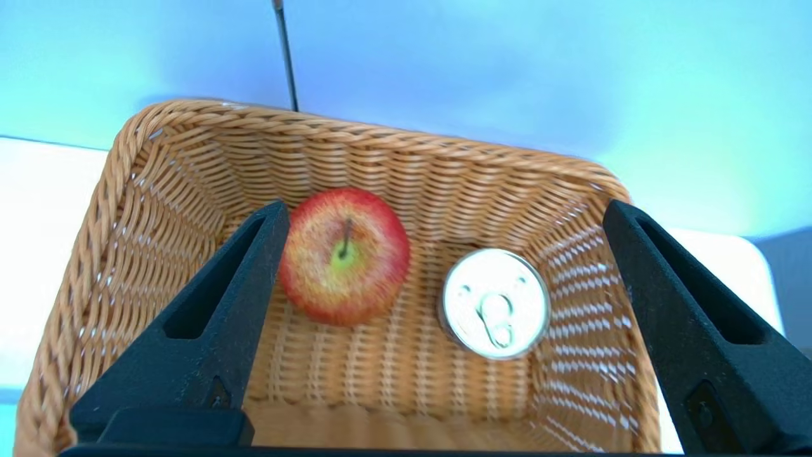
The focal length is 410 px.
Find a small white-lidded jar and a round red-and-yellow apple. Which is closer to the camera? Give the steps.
Small white-lidded jar: at (495, 297), depth ~ 25.5 cm
Round red-and-yellow apple: at (345, 256), depth ~ 21.5 cm
Compare the depths: 21.5 < 25.5
Answer: round red-and-yellow apple
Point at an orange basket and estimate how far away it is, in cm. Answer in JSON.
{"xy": [373, 384], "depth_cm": 26.8}
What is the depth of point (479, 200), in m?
0.273
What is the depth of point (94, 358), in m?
0.189
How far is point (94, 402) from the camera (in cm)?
6.0
